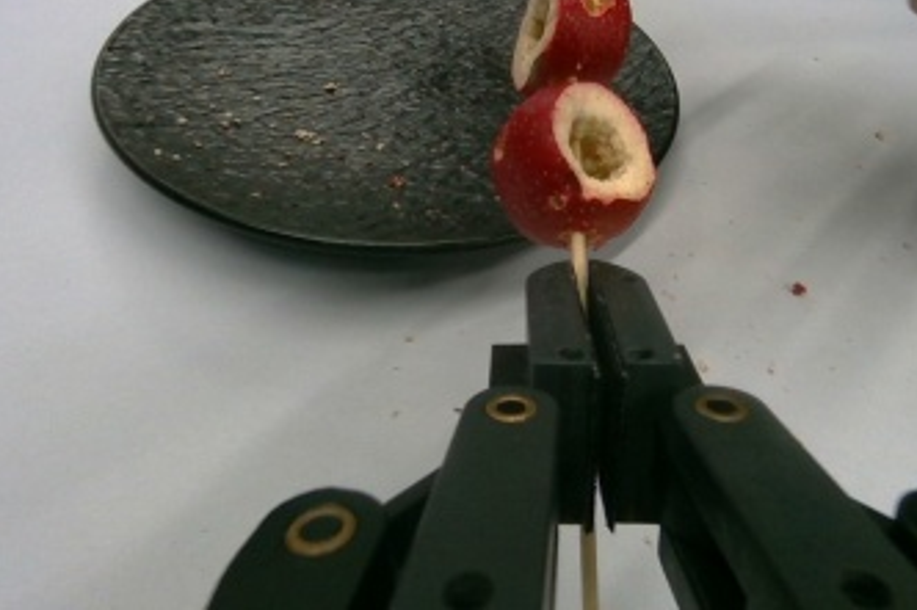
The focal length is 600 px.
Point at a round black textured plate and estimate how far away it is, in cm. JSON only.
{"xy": [305, 97], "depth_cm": 22.1}
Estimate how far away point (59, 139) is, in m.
0.21
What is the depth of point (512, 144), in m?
0.11
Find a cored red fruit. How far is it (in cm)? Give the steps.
Position in the image: (573, 172)
Endpoints: (528, 101), (617, 234)
Apparent span = sqrt((617 - 528)^2 + (234 - 101)^2) = 160 px
Real span ≈ 2.8 cm
Distance from the camera = focal length * real span / apparent span = 600 * 2.8 / 160 = 10.5 cm
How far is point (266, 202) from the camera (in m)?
0.17
